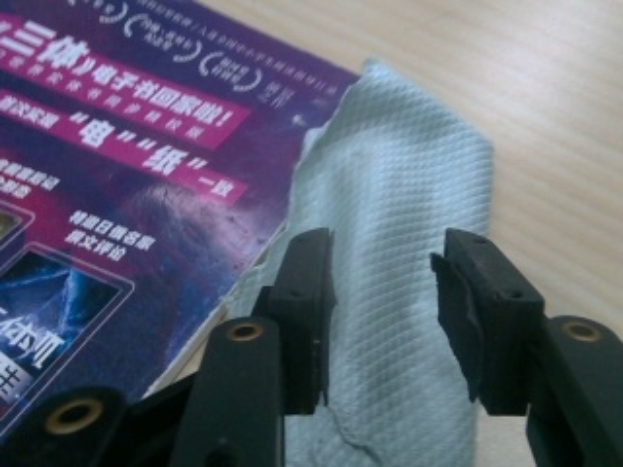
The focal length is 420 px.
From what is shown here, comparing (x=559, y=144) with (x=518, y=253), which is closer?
(x=518, y=253)

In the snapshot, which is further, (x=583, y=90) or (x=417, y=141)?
(x=583, y=90)

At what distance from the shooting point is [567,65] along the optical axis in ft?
0.622

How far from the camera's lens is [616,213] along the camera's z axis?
0.499 ft

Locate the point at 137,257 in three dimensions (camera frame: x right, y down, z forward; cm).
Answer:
(-5.7, 0.8, 14.6)

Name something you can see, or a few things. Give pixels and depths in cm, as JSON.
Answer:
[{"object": "magazine", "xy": [82, 193], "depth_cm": 15.8}]

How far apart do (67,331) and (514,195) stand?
0.161 metres

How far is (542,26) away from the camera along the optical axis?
0.203 meters

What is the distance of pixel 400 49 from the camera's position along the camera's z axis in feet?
0.652

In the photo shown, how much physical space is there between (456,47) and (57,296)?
0.637 feet

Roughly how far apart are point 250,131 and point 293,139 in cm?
1.7

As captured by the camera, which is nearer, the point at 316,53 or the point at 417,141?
the point at 417,141

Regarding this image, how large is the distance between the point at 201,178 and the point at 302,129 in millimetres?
43

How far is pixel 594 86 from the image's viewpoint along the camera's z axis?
0.182 m

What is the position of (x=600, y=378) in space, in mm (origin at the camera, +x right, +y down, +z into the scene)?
(38, 19, 52)

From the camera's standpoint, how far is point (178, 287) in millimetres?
141

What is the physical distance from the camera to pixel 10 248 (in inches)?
5.87

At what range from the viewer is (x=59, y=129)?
0.172 metres
